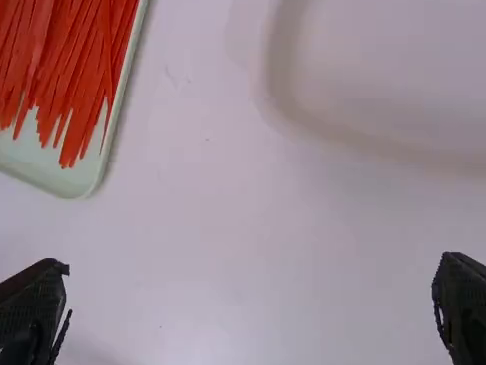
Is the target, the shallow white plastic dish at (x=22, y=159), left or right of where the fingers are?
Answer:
left
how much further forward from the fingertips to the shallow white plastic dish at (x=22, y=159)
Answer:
9.4 in
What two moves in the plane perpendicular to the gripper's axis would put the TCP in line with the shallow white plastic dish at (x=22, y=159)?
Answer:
left 8.2 in, down 4.0 in
